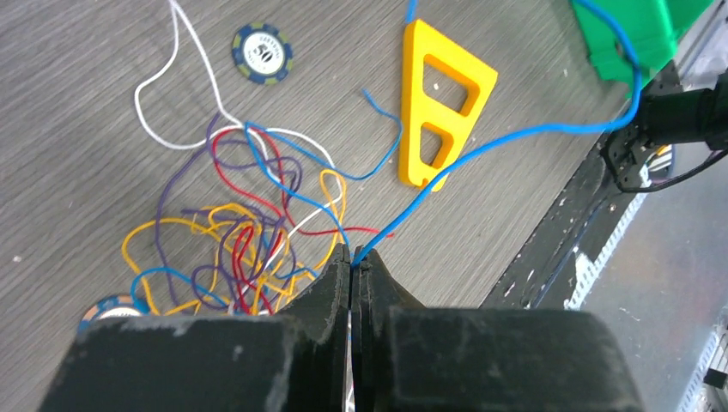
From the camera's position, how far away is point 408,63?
0.296 m

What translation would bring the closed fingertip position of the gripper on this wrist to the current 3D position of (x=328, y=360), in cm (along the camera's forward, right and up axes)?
(-10.3, -0.1, -0.1)

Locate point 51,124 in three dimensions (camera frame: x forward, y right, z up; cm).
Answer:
(19.8, -16.8, 4.4)

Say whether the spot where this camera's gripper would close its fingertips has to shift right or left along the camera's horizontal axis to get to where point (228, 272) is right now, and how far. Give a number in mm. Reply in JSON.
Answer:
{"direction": "left", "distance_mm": 87}

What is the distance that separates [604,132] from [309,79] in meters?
0.381

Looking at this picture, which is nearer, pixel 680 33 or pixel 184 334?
pixel 184 334

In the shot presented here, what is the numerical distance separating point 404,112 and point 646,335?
0.503 metres

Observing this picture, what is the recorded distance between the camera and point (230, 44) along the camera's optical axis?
240mm

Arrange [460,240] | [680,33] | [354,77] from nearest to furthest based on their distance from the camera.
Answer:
1. [354,77]
2. [460,240]
3. [680,33]

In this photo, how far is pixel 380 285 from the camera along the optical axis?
0.099m

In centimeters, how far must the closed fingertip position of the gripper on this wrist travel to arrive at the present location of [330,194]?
13.5

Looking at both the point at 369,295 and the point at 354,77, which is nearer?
the point at 369,295

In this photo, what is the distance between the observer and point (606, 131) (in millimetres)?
451

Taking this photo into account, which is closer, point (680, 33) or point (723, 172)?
point (680, 33)

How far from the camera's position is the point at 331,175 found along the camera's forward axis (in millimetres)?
279

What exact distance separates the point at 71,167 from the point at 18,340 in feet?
0.315

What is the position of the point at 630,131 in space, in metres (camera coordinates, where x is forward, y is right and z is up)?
(0.459, 0.333, 0.094)

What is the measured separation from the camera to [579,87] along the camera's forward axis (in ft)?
1.382

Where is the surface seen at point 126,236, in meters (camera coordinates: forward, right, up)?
(0.218, -0.140, -0.017)

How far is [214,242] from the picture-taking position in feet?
0.792

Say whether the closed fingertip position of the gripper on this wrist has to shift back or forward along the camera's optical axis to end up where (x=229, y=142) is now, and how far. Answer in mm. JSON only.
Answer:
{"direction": "forward", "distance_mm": 93}

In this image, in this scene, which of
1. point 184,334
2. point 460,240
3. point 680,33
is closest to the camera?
point 184,334

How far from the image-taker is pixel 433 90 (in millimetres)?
321

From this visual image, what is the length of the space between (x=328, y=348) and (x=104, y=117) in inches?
9.06

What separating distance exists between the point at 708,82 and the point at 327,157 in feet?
2.138

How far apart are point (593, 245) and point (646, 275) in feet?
0.474

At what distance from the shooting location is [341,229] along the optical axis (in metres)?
0.284
